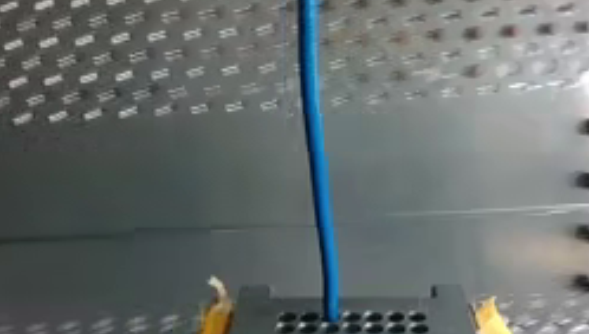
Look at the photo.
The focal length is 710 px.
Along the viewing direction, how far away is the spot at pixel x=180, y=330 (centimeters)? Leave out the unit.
42.7
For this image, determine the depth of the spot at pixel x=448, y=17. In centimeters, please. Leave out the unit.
39.6
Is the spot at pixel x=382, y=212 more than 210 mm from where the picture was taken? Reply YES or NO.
YES
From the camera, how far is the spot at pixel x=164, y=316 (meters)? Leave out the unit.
0.426
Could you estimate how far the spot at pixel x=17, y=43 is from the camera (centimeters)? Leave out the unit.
41.2
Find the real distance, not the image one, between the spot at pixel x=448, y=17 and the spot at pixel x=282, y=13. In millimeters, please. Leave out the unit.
91
